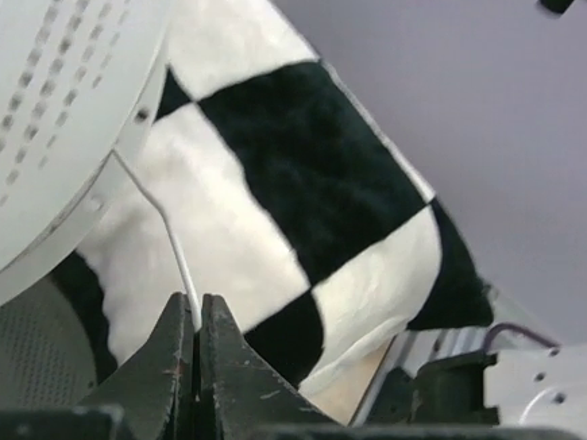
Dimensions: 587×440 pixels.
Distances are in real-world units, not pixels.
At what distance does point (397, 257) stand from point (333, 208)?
7.2 centimetres

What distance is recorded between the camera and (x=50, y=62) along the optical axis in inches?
4.15

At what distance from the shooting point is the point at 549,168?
0.677 metres

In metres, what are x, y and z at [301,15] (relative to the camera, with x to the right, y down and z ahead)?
(0.007, -0.239, 0.697)

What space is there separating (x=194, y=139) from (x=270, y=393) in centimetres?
31.6

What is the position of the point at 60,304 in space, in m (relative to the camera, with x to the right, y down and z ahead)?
(-0.164, 0.059, 0.389)

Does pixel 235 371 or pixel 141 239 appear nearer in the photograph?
pixel 235 371

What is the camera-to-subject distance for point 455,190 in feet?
2.412

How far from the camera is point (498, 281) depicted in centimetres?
77.3

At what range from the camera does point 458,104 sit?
68.1 centimetres

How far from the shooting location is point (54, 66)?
0.346ft

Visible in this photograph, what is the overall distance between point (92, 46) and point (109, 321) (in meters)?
0.309

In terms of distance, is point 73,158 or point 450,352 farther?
point 450,352

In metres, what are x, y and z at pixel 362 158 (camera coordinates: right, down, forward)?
(0.050, -0.046, 0.457)

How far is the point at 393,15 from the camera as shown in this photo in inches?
25.88

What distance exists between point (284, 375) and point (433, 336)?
25.8cm

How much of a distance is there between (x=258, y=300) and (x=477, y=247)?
1.523 ft

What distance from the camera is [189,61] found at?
0.408 metres

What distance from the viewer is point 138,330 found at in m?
0.366

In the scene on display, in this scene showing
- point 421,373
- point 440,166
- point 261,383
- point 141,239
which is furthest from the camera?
point 440,166

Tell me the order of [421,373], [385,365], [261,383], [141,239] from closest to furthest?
[261,383] → [141,239] → [421,373] → [385,365]

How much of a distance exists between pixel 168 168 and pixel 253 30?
143 millimetres

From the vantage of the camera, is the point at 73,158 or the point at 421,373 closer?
the point at 73,158
